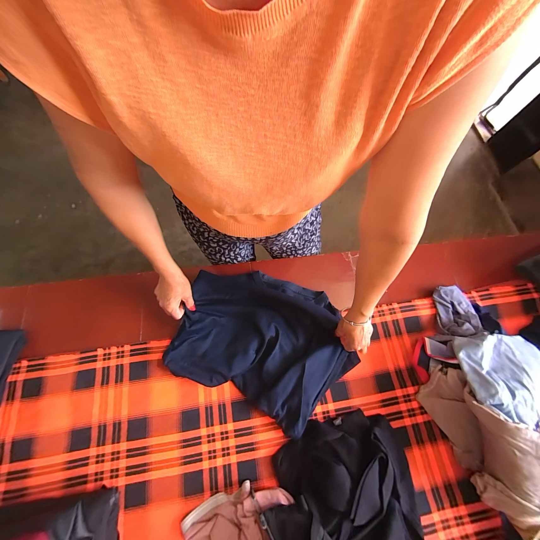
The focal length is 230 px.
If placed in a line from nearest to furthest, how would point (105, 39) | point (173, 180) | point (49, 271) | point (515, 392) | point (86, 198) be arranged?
point (105, 39) < point (173, 180) < point (515, 392) < point (49, 271) < point (86, 198)

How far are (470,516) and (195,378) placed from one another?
2.158 feet

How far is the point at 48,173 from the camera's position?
1.326m

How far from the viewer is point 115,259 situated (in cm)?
121.7

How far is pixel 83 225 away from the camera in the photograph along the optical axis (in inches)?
50.47

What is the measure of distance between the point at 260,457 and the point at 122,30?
689 millimetres

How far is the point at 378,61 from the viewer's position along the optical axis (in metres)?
0.169

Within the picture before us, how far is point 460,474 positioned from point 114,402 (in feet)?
2.622

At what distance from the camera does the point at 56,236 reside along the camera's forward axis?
4.035 feet

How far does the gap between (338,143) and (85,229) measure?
5.026ft

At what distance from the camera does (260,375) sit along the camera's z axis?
53.2 cm

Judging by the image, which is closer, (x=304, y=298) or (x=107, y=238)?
(x=304, y=298)

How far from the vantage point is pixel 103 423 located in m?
0.514

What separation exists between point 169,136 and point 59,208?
1571 millimetres

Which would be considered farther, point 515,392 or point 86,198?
point 86,198

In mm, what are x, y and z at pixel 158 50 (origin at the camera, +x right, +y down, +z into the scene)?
(-83, -163, 169)

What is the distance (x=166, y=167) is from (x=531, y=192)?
1.972 m

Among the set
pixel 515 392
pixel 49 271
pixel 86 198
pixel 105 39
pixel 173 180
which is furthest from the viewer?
pixel 86 198

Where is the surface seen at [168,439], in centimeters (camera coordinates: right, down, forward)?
(-22.6, 37.9, 50.9)

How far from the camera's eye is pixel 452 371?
1.666 feet

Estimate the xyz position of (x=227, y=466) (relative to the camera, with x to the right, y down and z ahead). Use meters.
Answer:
(-0.093, 0.433, 0.501)

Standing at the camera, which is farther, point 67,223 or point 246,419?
point 67,223

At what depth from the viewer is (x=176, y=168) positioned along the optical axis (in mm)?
252
